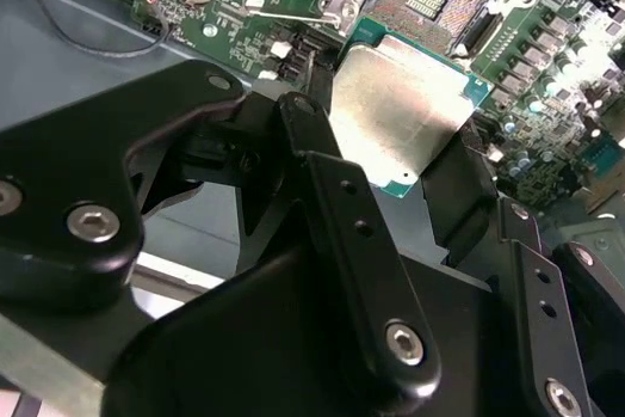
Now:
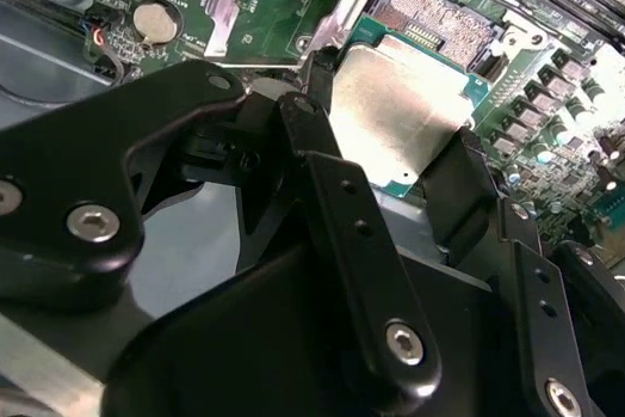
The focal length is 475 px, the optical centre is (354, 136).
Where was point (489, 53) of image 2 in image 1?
[486, 11]
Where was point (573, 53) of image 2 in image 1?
[559, 10]
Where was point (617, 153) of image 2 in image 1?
[600, 102]
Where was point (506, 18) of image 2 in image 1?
out of view
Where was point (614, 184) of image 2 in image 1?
[599, 132]
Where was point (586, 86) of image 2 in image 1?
[571, 42]
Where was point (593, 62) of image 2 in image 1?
[577, 19]
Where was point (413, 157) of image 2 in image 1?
moved
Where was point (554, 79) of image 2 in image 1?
[542, 34]
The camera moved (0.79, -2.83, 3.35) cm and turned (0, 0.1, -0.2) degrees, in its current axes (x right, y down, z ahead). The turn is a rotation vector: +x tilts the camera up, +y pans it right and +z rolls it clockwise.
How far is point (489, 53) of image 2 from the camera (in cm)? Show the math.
Same point in image 1: (486, 11)
Lens distortion: small
Corrected for the turn = (486, 11) rotated by (0, -0.1, 0.2) degrees = (486, 12)
Parallax in y = 12 - 53 = -41 px
Pixels from centre = 12 - 136 = -124 px
Depth = (focal length · move down - pixels from centre · move ahead) / parallax = (475 · (-2.83) - (-124) · 3.35) / (-41) = (-1344.25 - (-415.4)) / (-41) = -928.85 / (-41) = 22.7 cm
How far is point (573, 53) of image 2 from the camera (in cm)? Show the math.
Same point in image 1: (559, 10)
Lens distortion: small
Corrected for the turn = (559, 10) rotated by (0, -0.1, 0.2) degrees = (558, 11)
Parallax in y = 11 - 53 = -42 px
Pixels from centre = 11 - 136 = -125 px
Depth = (focal length · move down - pixels from centre · move ahead) / parallax = (475 · (-2.83) - (-125) · 3.35) / (-42) = (-1344.25 - (-418.75)) / (-42) = -925.5 / (-42) = 22.0 cm
